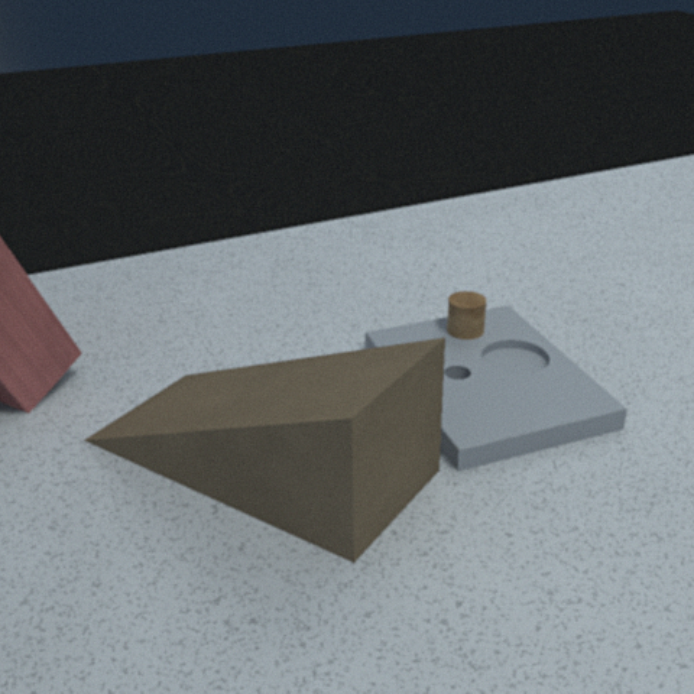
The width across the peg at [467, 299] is 2.1 centimetres.
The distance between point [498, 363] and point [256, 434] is 16.8 centimetres.
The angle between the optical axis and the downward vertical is 60°.
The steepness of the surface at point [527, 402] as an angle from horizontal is 0°.
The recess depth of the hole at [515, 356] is 0.5 centimetres.
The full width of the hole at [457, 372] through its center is 1.4 centimetres.
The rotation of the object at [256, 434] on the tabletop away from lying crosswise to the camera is 34°.
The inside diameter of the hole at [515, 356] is 3.6 centimetres.
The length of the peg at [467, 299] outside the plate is 2.0 centimetres.
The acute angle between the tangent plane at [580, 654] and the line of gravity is 90°.
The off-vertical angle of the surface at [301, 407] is 66°.
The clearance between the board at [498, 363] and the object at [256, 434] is 0.7 centimetres.
